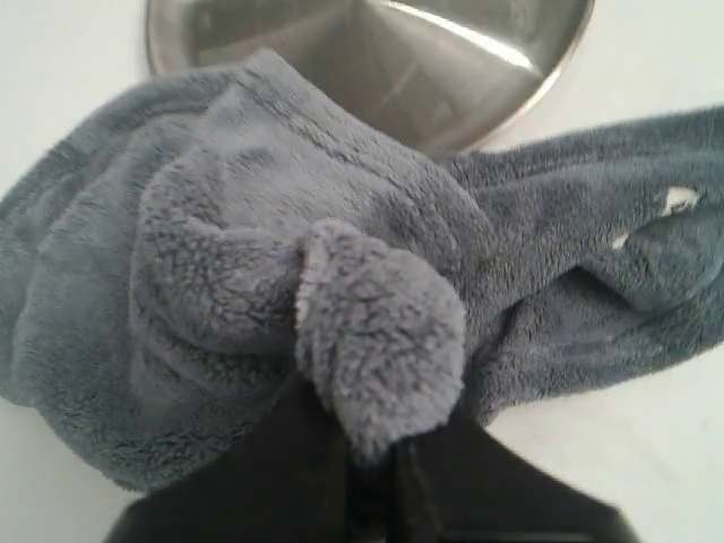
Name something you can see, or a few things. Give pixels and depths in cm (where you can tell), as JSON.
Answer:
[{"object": "towel", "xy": [225, 261]}, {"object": "plate", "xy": [372, 57], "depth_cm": 31.7}]

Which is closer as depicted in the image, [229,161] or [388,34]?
[229,161]

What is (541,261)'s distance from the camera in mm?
241

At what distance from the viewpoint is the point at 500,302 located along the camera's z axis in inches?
9.72

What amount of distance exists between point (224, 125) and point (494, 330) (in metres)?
0.151

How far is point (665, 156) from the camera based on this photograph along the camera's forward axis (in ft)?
0.828

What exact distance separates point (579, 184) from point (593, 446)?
11.7 centimetres

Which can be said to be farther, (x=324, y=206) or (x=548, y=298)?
(x=548, y=298)

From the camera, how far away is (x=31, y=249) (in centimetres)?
29.5

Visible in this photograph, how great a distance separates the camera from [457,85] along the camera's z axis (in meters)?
0.302

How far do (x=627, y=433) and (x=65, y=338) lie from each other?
23.5 centimetres

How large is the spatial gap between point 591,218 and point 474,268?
0.054 metres

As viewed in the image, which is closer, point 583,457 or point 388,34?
point 583,457

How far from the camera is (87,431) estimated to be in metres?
0.191

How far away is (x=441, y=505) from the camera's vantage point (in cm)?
5.6

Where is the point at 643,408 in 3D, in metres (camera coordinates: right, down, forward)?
(0.125, 0.071, 0.250)

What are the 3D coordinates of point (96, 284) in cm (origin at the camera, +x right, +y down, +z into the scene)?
(-9.6, 1.3, 20.3)

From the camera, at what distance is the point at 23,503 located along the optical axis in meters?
0.308
